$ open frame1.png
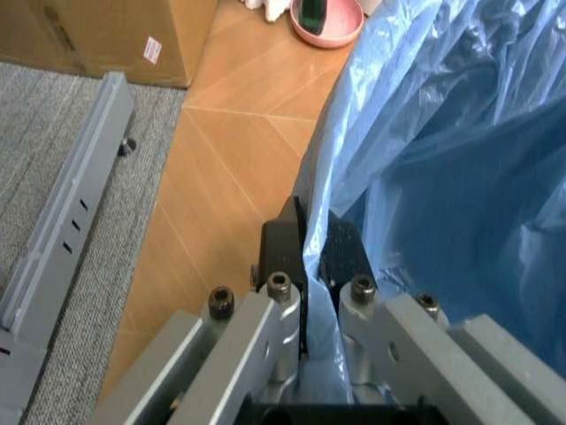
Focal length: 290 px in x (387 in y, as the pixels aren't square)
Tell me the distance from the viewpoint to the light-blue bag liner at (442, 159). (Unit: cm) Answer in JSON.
{"value_cm": 21.0}
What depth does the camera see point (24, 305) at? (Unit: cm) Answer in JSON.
{"value_cm": 37.5}
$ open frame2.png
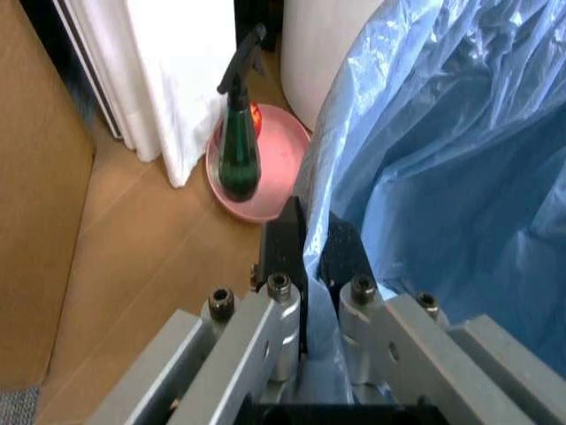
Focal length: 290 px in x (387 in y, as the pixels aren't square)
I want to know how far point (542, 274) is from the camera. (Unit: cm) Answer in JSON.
{"value_cm": 19.8}
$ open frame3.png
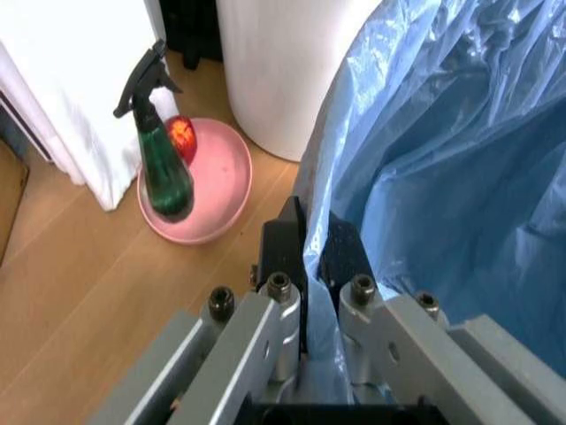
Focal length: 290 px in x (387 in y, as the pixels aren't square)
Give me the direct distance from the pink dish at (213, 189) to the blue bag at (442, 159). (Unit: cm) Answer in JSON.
{"value_cm": 42.2}
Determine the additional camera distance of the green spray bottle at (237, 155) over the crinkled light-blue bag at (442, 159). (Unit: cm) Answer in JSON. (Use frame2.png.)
{"value_cm": 27.4}
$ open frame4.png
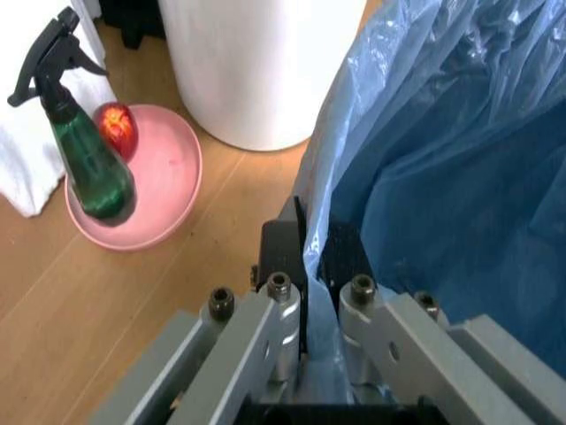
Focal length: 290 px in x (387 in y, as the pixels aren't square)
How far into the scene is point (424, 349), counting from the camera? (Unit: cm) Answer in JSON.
{"value_cm": 6.8}
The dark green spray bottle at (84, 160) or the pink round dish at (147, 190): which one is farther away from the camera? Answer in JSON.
{"value": "pink round dish"}
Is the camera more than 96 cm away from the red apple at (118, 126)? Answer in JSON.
{"value": false}
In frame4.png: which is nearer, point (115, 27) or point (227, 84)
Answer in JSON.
{"value": "point (227, 84)"}
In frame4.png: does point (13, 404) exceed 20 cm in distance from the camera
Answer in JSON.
{"value": true}
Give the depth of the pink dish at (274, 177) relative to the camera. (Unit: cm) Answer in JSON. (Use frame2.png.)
{"value_cm": 56.8}
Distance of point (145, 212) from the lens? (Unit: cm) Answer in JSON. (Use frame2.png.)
{"value_cm": 52.1}
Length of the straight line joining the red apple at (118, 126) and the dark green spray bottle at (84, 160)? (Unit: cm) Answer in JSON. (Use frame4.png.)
{"value_cm": 8.7}
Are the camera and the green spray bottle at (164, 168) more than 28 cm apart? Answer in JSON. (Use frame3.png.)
{"value": true}
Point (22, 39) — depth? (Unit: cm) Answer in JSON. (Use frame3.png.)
{"value_cm": 33.2}
